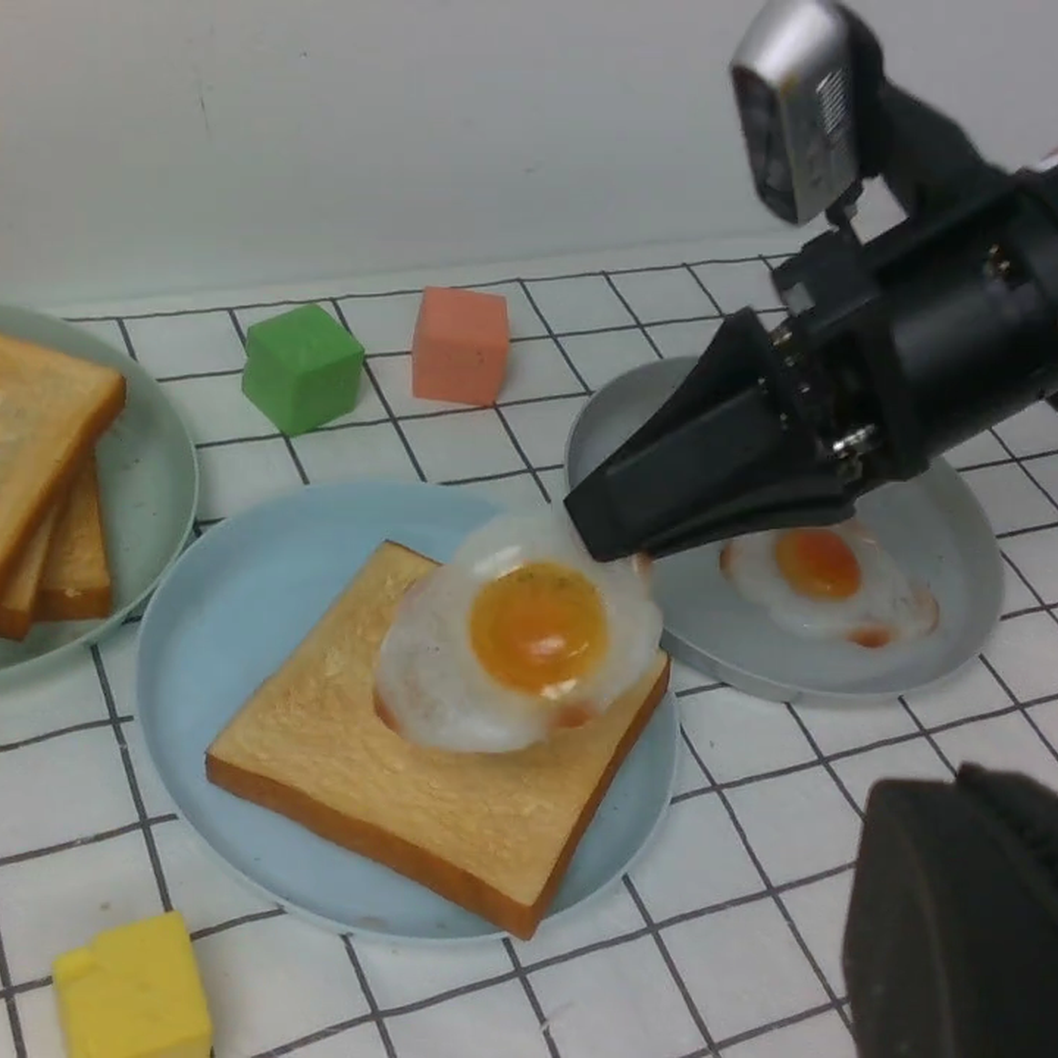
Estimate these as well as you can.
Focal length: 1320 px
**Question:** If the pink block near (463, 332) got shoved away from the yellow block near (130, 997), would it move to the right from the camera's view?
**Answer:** yes

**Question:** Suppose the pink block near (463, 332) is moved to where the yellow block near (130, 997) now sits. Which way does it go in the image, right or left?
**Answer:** left

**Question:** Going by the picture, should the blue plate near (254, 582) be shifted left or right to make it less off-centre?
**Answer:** right

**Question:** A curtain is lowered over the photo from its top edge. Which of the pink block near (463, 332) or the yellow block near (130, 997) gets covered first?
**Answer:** the pink block

